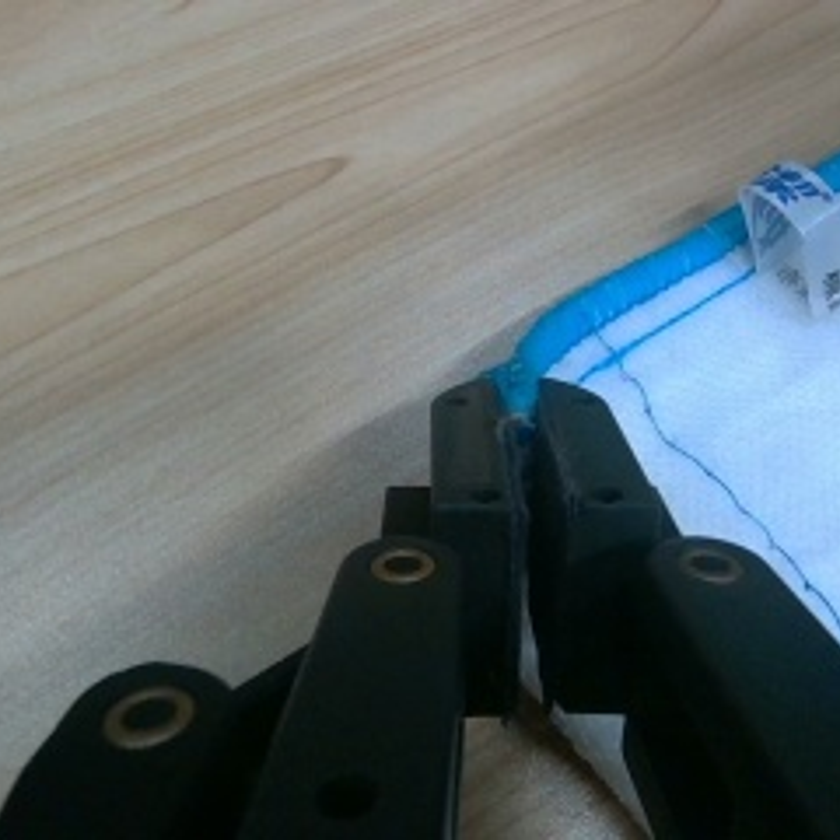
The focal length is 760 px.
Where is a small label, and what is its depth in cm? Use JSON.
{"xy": [789, 201], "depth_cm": 10.2}
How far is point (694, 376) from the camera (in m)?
0.104
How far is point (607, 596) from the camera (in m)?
0.076
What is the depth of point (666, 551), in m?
0.072
